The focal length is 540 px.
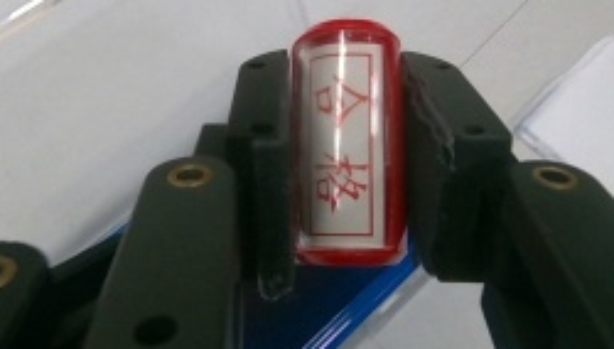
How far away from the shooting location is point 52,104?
8.92 inches

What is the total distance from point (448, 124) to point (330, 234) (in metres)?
0.032

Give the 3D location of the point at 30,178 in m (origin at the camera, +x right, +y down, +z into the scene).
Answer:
(-0.112, 0.001, 0.215)

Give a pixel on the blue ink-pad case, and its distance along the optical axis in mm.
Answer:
[327,342], 183 mm

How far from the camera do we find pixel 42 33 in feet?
0.782

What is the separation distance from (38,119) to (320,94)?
167 millimetres

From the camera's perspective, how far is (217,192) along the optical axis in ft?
0.252

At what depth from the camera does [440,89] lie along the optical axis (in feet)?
0.322

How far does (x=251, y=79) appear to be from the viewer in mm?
104

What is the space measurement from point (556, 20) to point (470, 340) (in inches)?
6.05

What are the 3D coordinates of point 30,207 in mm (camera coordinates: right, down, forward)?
(-109, 13, 211)

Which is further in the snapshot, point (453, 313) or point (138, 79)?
point (138, 79)

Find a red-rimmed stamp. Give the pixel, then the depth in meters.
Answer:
[345,148], 0.102 meters

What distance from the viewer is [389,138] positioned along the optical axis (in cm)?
10.3

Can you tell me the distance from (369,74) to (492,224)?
0.120 ft

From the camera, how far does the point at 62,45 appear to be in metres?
0.237

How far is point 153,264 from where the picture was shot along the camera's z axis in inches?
2.50

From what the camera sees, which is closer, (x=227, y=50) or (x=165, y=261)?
(x=165, y=261)

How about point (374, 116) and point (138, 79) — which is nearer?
point (374, 116)
